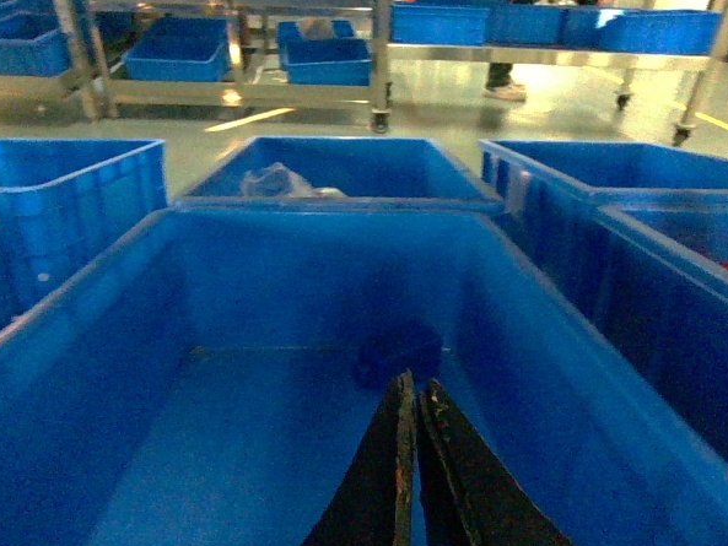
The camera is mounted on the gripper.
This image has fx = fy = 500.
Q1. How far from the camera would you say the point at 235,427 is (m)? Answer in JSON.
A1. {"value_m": 0.432}

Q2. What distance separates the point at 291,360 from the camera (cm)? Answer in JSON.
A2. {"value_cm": 52.2}

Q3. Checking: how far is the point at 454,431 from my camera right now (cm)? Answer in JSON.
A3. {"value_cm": 8.1}

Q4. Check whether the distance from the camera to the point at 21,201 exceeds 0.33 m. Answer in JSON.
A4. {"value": true}

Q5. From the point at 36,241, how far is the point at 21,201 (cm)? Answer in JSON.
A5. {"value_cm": 4.8}

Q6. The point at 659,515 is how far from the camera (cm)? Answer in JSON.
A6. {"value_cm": 19.5}

